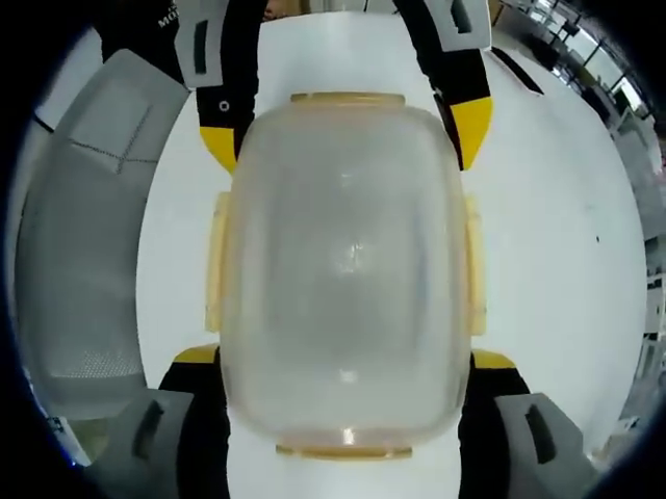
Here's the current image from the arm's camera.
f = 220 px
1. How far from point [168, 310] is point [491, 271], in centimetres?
~28.1cm.
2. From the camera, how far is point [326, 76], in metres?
~0.188m.
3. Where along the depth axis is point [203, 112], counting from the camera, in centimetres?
~7.4cm.
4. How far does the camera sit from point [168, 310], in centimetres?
~15.0cm.
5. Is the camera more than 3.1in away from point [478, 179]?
Yep.
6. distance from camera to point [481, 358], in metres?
~0.080m.
